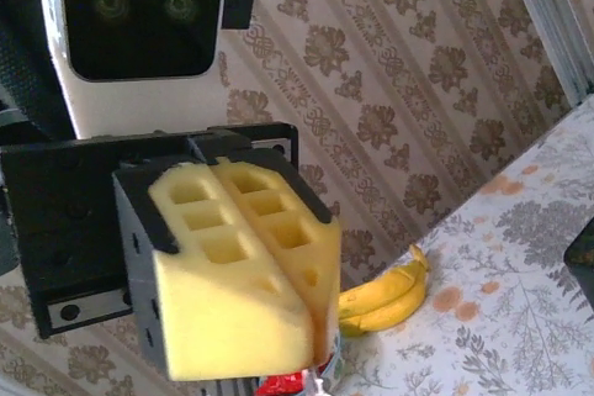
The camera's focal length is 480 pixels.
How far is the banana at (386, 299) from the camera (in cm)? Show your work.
Physical size ≈ 6.2 cm
Endpoints: (374, 280), (401, 320)
Size in pixels = √((401 − 374)² + (320 − 280)²) = 48 px
Depth = focal length × physical size / size in pixels = 480 × 6.2 / 48 = 62.0 cm
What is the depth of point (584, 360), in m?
0.42
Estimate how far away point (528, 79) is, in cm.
78.2
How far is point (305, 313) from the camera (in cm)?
10.5
